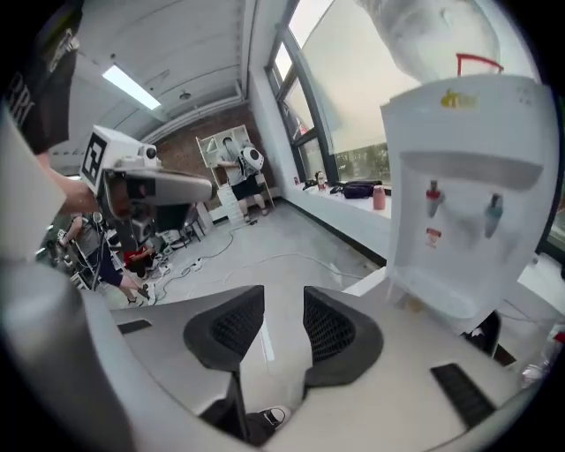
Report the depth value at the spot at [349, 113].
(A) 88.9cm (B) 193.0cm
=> (A)
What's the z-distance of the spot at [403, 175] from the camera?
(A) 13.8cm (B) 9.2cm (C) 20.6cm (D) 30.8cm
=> (C)
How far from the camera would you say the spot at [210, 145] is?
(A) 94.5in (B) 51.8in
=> (A)
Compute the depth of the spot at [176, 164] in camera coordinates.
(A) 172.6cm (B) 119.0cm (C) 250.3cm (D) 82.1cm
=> (C)
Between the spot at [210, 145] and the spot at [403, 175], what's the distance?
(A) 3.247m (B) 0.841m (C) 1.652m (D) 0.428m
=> (A)
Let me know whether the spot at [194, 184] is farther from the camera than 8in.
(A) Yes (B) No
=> (B)
